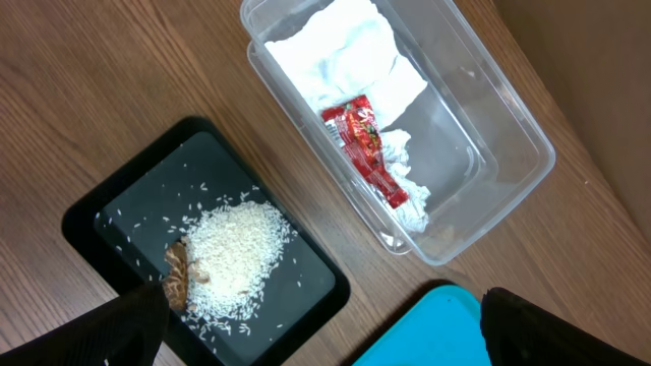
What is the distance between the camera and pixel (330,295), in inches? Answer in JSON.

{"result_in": 15.9}

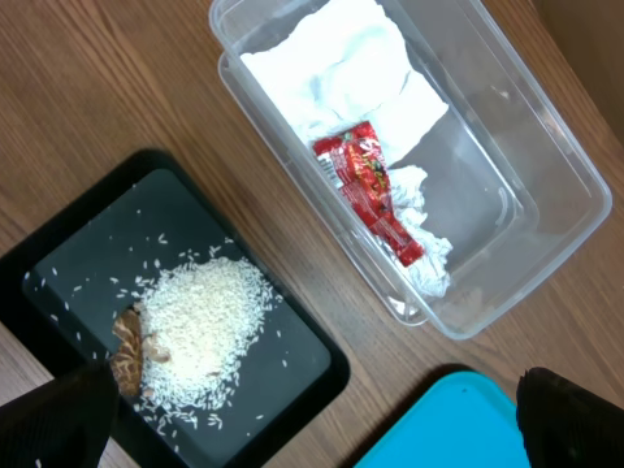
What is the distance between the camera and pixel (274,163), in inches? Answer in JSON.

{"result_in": 16.0}

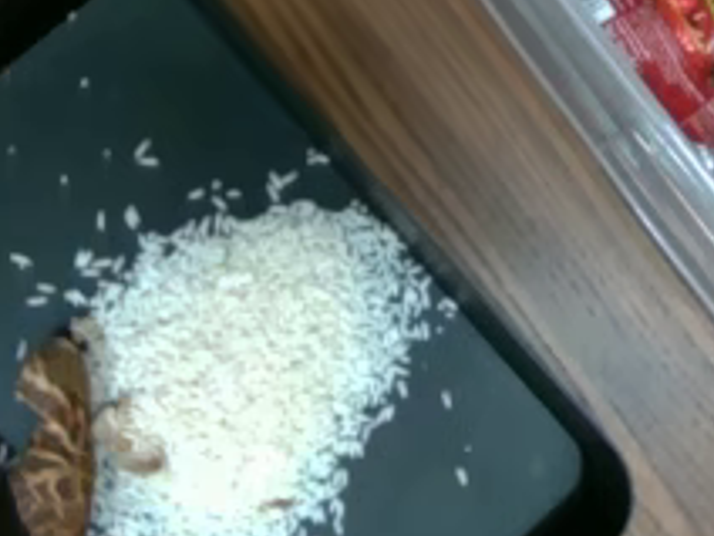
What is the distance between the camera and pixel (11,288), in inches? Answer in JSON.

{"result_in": 15.9}

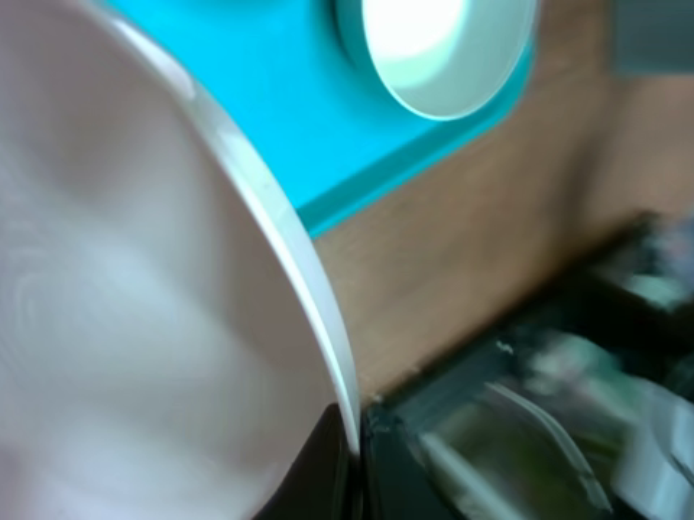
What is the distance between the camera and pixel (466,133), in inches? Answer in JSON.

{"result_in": 12.8}

